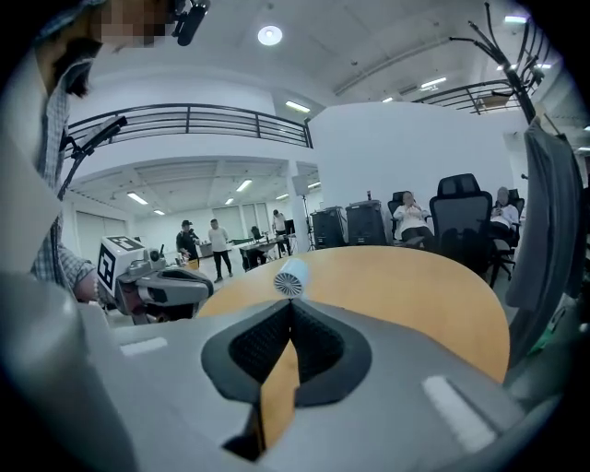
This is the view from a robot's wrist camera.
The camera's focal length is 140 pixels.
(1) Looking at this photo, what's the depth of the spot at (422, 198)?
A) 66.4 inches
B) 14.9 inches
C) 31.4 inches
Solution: A) 66.4 inches
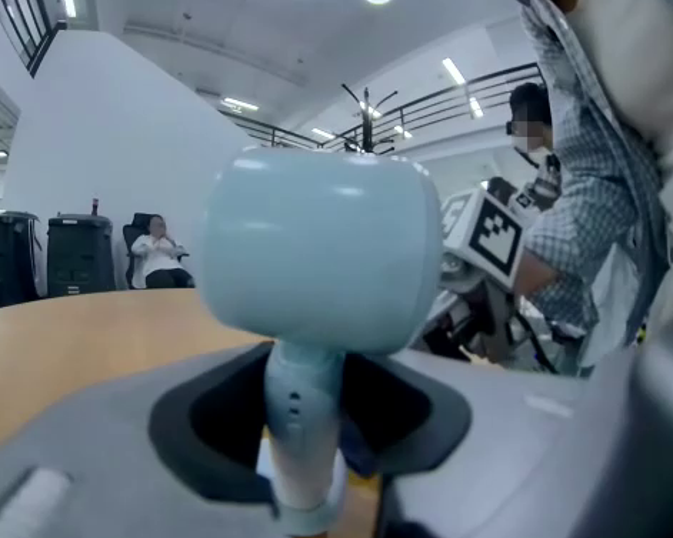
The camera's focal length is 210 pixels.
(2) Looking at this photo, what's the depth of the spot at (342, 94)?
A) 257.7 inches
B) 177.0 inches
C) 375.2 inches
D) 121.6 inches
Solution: B) 177.0 inches
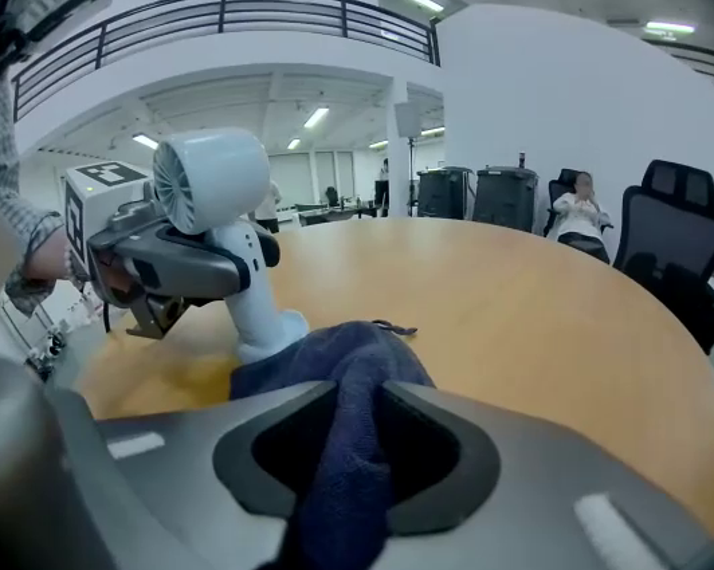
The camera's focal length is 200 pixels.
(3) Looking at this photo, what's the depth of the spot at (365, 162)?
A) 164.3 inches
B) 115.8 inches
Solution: A) 164.3 inches
